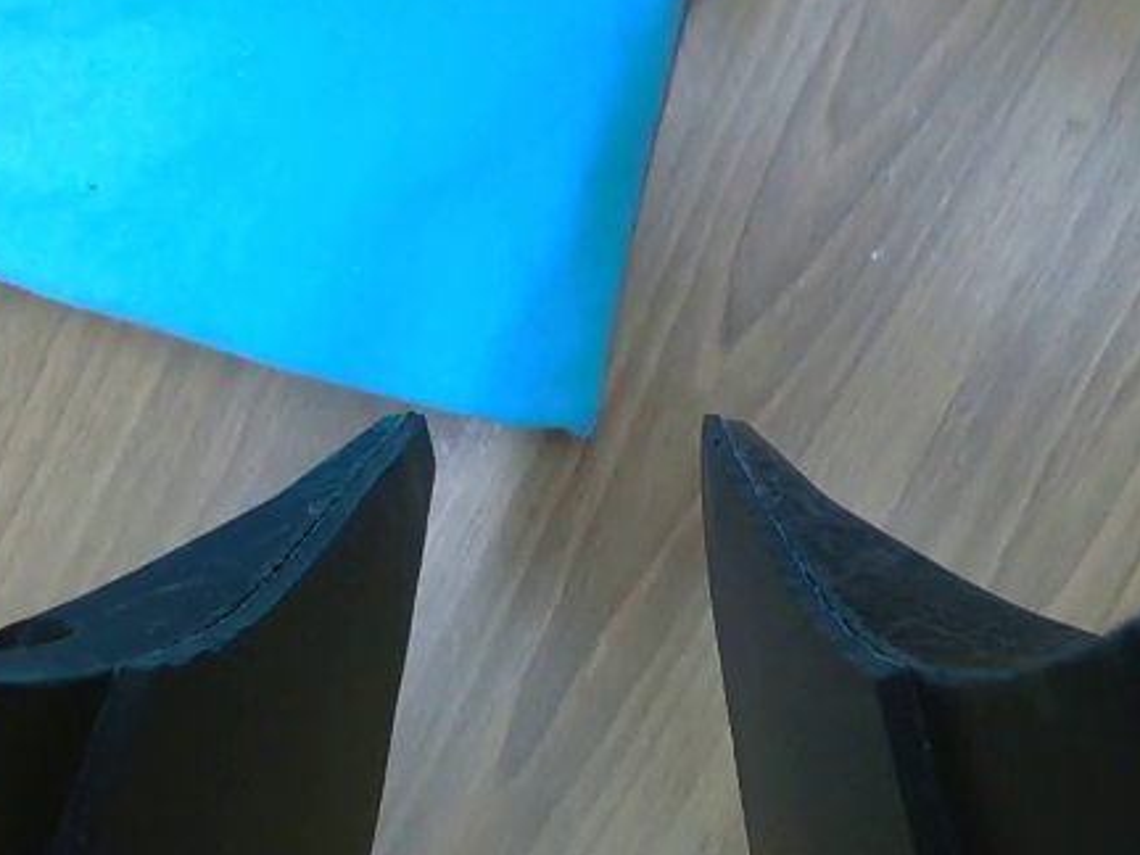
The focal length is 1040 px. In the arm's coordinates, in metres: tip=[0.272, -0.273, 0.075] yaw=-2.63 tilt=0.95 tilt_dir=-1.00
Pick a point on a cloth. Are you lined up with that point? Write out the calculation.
Cloth: at (230, 17)
Where the gripper would land if lowered vertically: (596, 421)
Error right in the image ≈ -0.071 m
Error up in the image ≈ 0.080 m
Image right, in the arm's axes = (cos(yaw), sin(yaw)) = (cos(-2.63), sin(-2.63)) = (-0.872, -0.490)
Image up, in the arm's axes = (-sin(yaw), cos(yaw)) = (0.490, -0.872)
Move = error right * image right + error up * image up = -0.071 * (-0.872, -0.490) + 0.080 * (0.490, -0.872) = (0.101, -0.035) m
New position = tip + move = (0.272, -0.273) + (0.101, -0.035) = (0.373, -0.308) m
Length of the move = sqrt(0.101^2 + (-0.035)^2) = 0.107 m
Lined up (within 0.02 m)? 0.107 >= 0.02, so no
